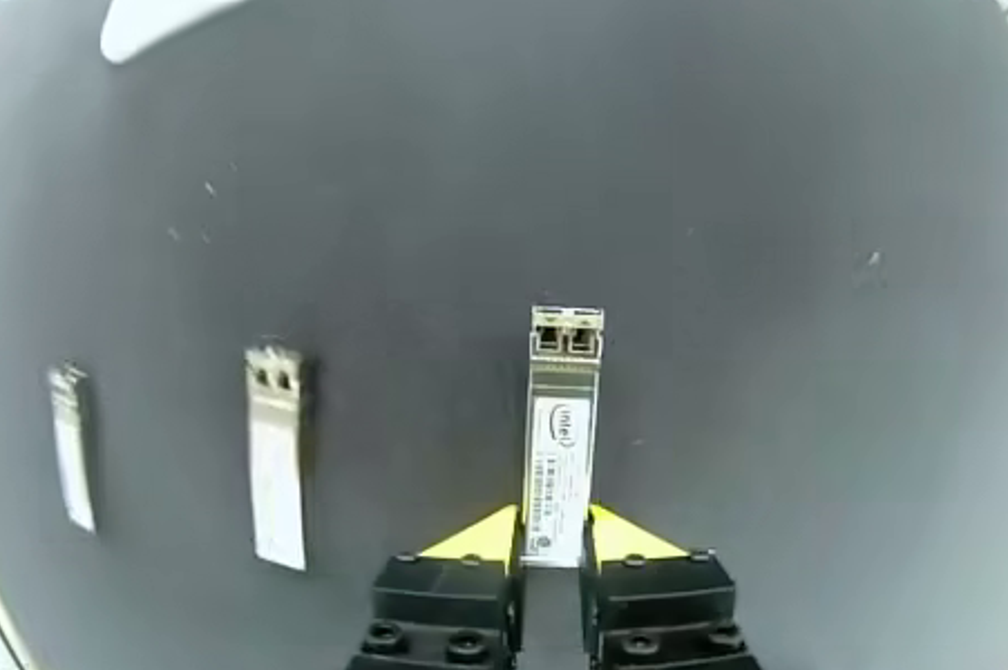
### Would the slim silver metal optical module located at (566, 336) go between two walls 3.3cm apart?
yes

